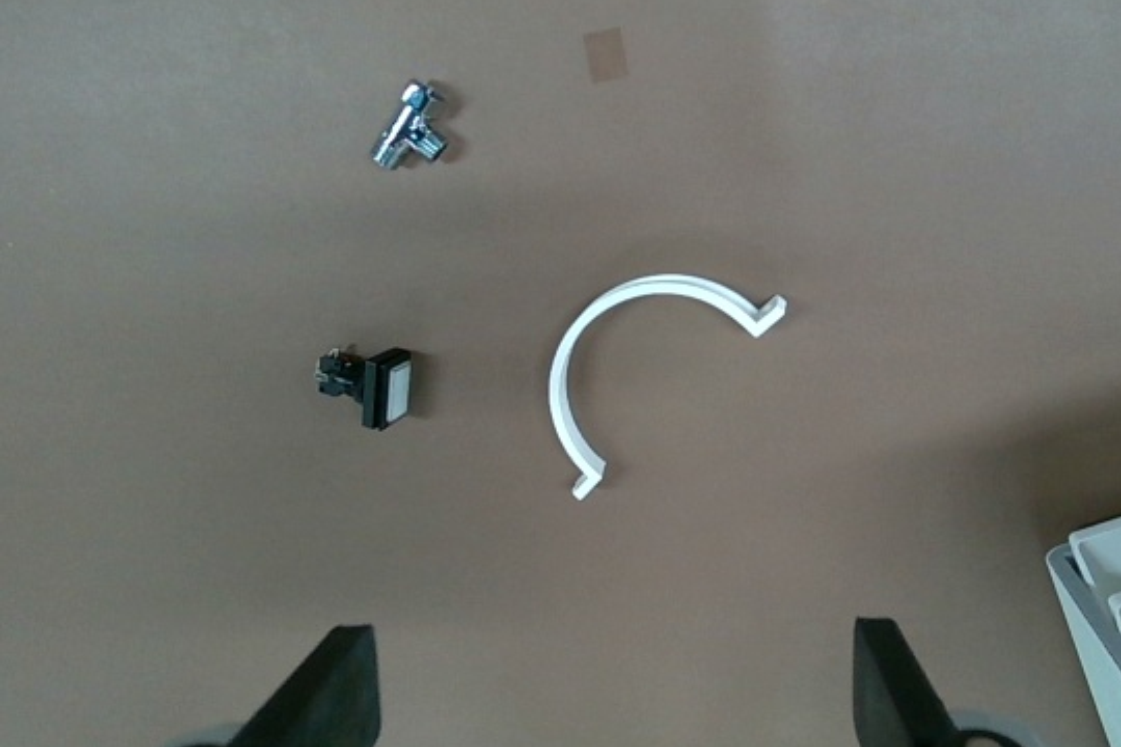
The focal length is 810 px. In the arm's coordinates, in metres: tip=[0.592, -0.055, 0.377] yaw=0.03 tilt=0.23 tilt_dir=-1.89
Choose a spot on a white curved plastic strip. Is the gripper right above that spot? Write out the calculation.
White curved plastic strip: at (754, 318)
Going straight down, the gripper lands at: (700, 249)
Offset right in the picture ≈ 0.036 m
Offset up in the picture ≈ -0.043 m
Picture right, in the arm's axes = (cos(yaw), sin(yaw)) = (cos(0.03), sin(0.03)) = (1.000, 0.030)
Picture up, in the arm's axes = (-sin(yaw), cos(yaw)) = (-0.030, 1.000)
Move = offset right × picture right + offset up × picture up = 0.036 × (1.000, 0.030) + (-0.043) × (-0.030, 1.000) = (0.037, -0.042) m
Goal = tip + move = (0.592, -0.055) + (0.037, -0.042) = (0.629, -0.097) m
Distance to move = √(0.037² + (-0.042)²) = 0.056 m
Lined up (within 0.02 m)? 0.056 ≥ 0.02, so no
